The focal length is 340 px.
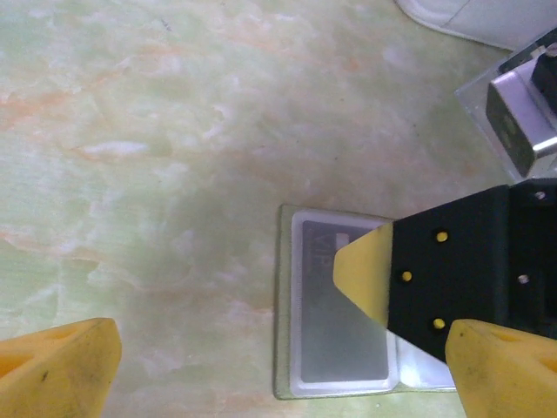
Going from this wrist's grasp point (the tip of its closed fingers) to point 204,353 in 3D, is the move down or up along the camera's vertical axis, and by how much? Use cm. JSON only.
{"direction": "down", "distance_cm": 4.3}

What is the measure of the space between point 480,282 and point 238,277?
12.0 centimetres

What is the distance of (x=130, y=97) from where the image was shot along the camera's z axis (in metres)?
0.193

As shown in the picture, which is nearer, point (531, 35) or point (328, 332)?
point (328, 332)

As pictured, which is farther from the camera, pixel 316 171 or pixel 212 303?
pixel 316 171

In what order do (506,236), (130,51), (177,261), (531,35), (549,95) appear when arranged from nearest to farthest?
(506,236), (549,95), (177,261), (130,51), (531,35)

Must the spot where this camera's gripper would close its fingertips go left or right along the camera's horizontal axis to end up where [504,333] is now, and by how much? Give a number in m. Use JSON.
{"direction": "right", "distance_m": 0.052}

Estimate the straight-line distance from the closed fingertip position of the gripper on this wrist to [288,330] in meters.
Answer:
0.101

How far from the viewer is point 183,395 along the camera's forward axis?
0.536ft

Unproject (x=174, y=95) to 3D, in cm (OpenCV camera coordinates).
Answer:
(-6.2, -6.7, 20.2)

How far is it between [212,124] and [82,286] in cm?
11.1

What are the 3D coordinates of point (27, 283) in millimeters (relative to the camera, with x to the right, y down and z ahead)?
(-114, 34, 154)

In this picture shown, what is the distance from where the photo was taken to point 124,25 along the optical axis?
203 mm

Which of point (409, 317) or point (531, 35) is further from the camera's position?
point (531, 35)

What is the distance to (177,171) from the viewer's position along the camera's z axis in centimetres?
19.1

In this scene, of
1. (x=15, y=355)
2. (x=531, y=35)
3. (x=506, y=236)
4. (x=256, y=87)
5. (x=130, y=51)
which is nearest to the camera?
(x=15, y=355)

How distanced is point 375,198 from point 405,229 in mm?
118

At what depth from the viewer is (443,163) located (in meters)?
0.263

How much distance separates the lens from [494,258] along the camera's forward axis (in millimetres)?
101

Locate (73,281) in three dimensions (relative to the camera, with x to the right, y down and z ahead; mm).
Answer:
(-97, 34, 160)

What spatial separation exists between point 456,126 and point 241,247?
8.21 inches

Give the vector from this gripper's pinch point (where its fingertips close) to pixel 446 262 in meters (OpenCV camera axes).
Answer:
(0.052, -0.013, 0.013)

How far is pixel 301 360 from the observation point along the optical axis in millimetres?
186

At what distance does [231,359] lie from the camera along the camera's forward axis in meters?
0.175

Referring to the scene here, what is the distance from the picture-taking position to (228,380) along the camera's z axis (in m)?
0.172

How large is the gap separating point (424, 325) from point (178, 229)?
0.418 ft

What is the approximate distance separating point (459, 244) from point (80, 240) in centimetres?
16.5
